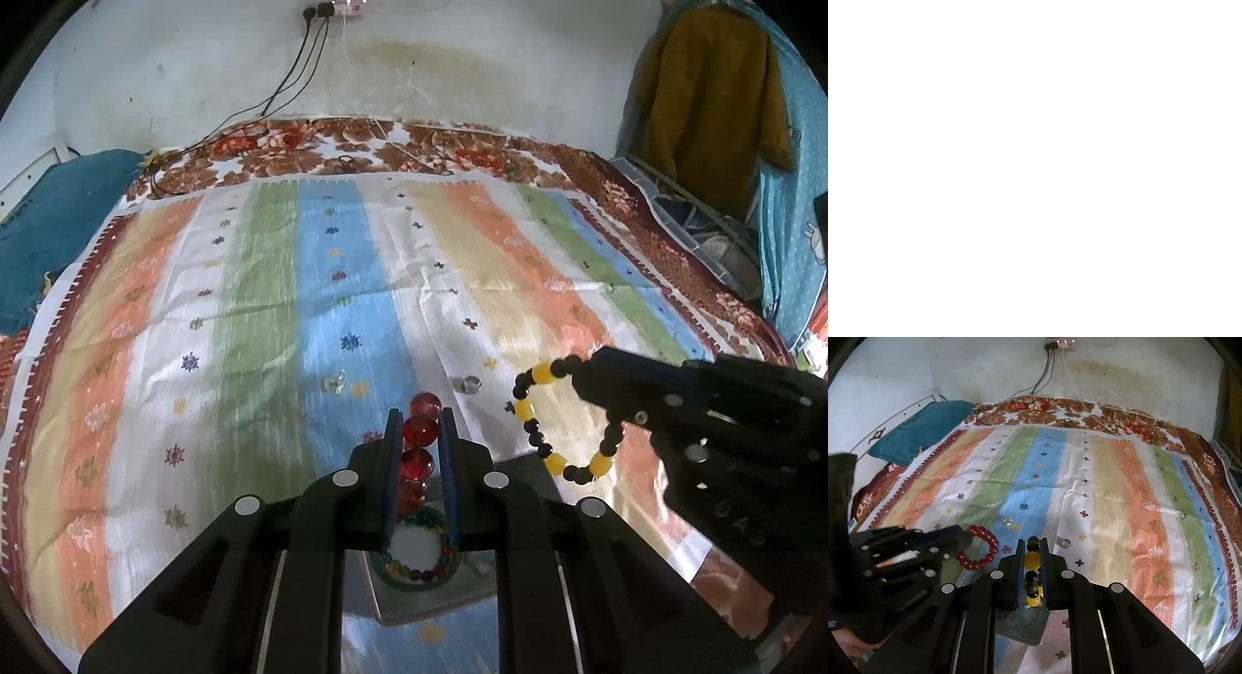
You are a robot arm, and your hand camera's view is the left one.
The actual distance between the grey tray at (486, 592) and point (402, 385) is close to 21 cm.
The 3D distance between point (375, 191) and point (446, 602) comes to 66 cm.
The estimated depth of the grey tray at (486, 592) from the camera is 19 cm.
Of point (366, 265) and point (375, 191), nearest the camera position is point (366, 265).
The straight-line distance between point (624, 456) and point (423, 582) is 26 cm.
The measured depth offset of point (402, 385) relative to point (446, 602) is 13 cm.
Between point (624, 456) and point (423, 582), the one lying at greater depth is point (624, 456).
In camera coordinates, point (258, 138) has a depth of 67 cm.
